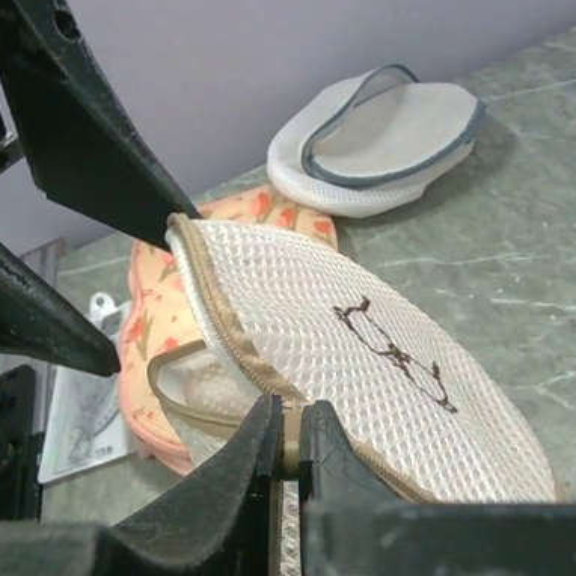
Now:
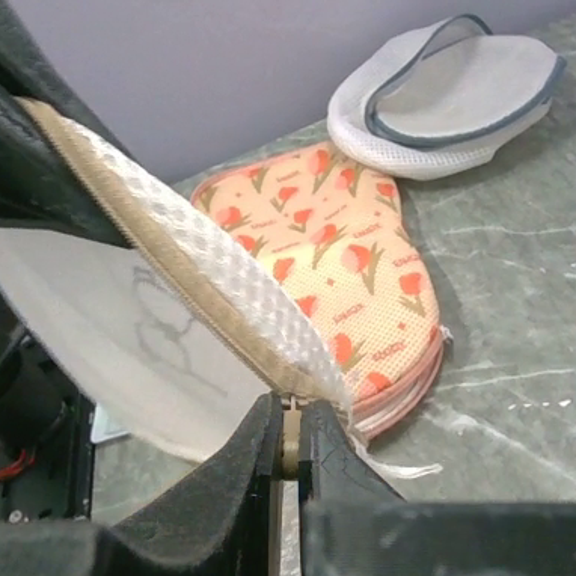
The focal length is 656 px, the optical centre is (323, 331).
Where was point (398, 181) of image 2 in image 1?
[335, 219]
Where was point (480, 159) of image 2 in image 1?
[410, 196]
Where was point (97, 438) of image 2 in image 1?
[44, 478]
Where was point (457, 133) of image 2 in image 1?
[388, 172]
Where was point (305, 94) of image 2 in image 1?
[244, 141]
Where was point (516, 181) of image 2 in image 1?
[445, 216]
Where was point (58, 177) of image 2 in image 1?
moved
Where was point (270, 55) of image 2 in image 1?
[211, 104]
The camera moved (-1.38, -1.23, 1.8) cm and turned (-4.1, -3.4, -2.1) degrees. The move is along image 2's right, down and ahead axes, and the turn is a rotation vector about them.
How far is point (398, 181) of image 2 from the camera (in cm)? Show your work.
Same point in image 1: (335, 219)
Lens distortion: small
Corrected for the turn = (335, 219) rotated by (4.1, 3.4, 2.1) degrees = (380, 171)
Shift in x = 380 - 398 = -18 px
Pixels from centre = 380 - 323 = 57 px
Depth = (focal length * move right - pixels from centre * move ahead) / shift = (656 * (-1.38) - 57 * 1.8) / (-18) = (-905.28 - 102.6) / (-18) = -1007.88 / (-18) = 56.0 cm
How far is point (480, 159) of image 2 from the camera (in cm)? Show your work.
Same point in image 1: (410, 196)
Lens distortion: small
Corrected for the turn = (410, 196) rotated by (4.1, 3.4, 2.1) degrees = (458, 149)
Shift in x = 458 - 480 = -22 px
Pixels from centre = 458 - 323 = 135 px
Depth = (focal length * move right - pixels from centre * move ahead) / shift = (656 * (-1.38) - 135 * 1.8) / (-22) = (-905.28 - 243) / (-22) = -1148.28 / (-22) = 52.2 cm
